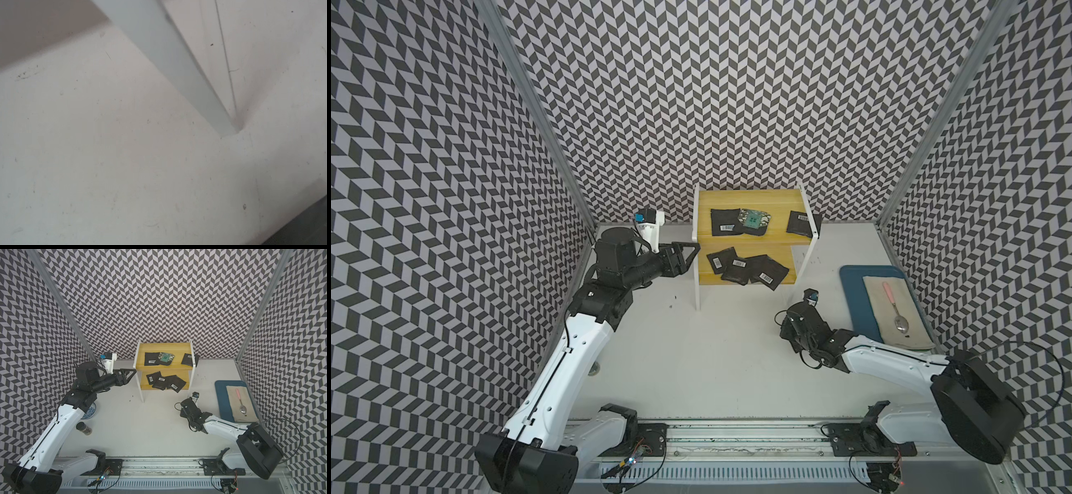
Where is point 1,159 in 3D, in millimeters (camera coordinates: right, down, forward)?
(-151, 33, 241)

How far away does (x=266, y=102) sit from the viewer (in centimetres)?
14.9

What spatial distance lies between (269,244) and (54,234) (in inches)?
6.25

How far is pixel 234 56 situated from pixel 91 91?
0.409 ft

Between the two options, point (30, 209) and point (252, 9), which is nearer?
point (252, 9)

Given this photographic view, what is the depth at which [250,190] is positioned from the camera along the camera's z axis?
139 mm

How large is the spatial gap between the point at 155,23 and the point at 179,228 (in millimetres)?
129

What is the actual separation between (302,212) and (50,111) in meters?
0.216

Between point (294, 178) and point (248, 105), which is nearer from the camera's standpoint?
point (294, 178)

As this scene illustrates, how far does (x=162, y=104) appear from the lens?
7.15 inches

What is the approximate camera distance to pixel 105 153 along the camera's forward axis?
19.3 cm

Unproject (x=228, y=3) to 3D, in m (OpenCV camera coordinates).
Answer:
(0.051, -0.085, 0.180)

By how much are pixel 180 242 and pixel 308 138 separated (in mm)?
98

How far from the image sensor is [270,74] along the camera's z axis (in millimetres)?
153

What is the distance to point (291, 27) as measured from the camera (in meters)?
0.155

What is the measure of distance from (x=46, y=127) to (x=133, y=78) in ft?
0.306

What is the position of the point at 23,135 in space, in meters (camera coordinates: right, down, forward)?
(-0.130, 0.012, 0.237)

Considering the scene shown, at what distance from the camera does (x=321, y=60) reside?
141 millimetres

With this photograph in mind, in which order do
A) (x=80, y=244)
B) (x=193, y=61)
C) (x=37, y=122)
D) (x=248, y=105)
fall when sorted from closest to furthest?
(x=193, y=61), (x=248, y=105), (x=80, y=244), (x=37, y=122)

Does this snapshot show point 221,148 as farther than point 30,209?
No

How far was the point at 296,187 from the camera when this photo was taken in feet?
0.424

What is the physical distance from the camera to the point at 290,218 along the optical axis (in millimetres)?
127

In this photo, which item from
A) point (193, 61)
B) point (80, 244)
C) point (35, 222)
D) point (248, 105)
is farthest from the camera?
point (35, 222)
